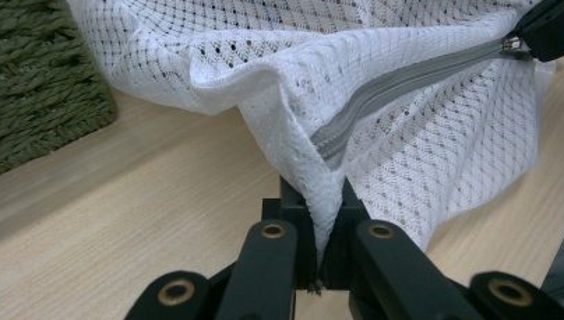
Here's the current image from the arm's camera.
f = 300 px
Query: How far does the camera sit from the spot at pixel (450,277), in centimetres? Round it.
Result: 15 cm
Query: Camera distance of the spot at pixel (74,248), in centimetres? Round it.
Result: 14 cm
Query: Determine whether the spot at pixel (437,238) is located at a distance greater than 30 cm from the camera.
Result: no
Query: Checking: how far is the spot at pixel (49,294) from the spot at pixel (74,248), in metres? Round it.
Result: 0.02 m
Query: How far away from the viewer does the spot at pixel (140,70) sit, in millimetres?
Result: 147 mm
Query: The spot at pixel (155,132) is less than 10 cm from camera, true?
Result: no
